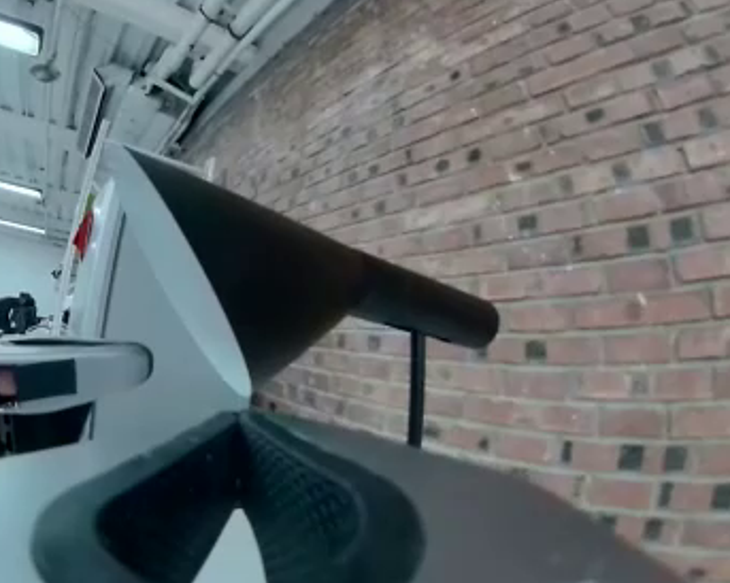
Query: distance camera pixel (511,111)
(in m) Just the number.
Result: 0.677
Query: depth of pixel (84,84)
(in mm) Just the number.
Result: 1532
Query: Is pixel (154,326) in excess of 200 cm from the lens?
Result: No.
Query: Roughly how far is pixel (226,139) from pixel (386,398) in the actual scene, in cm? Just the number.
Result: 154.9
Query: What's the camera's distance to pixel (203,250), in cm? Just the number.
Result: 10.2
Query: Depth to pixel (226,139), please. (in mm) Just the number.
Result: 1545
